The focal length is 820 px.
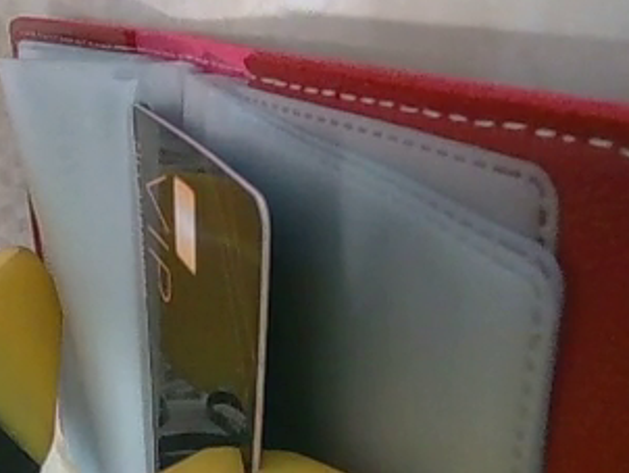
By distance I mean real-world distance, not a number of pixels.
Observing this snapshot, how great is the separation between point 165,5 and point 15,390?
7.2cm

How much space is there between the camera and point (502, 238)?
7.2 cm

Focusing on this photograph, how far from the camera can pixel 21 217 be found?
0.225 meters

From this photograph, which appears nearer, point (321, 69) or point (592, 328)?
point (592, 328)

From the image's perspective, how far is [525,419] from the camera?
73mm

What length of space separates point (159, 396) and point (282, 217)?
4.6cm

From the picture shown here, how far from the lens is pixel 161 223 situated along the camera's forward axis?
12.0cm

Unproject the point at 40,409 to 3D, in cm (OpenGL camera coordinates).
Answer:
(-5.0, -3.1, -14.7)

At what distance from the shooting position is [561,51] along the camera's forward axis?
0.065m

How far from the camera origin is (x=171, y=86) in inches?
4.59

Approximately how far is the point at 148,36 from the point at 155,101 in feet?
0.044

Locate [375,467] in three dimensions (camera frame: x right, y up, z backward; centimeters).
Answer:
(0.7, -2.6, -9.4)

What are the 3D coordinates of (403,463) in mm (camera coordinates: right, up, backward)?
(9, -24, -90)

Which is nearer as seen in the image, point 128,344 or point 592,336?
point 592,336

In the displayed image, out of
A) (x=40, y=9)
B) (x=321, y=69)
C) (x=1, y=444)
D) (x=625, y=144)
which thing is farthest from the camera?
(x=40, y=9)

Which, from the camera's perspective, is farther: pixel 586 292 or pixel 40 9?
pixel 40 9

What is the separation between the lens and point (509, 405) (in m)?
0.074

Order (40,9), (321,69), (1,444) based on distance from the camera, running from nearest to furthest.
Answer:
(321,69)
(1,444)
(40,9)

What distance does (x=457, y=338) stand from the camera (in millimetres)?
79

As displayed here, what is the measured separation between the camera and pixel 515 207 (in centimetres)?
7.1

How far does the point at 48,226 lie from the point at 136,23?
5.0 cm

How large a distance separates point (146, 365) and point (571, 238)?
8.6cm

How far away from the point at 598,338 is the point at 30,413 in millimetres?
109
